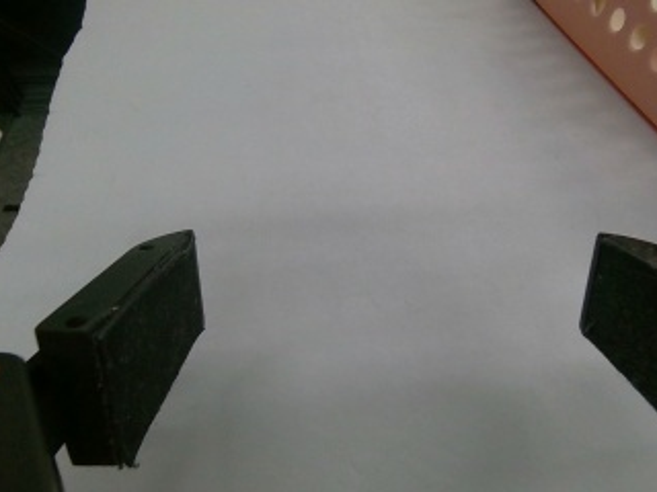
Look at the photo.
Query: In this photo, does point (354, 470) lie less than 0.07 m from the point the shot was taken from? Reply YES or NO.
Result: NO
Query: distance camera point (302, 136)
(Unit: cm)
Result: Its depth is about 18.0 cm.
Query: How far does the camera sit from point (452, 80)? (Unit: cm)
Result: 20.3 cm, roughly.
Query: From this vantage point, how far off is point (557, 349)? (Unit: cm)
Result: About 12.6 cm.
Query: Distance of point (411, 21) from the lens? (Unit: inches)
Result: It's 9.2 in away.
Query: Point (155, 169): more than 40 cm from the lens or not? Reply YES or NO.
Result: NO
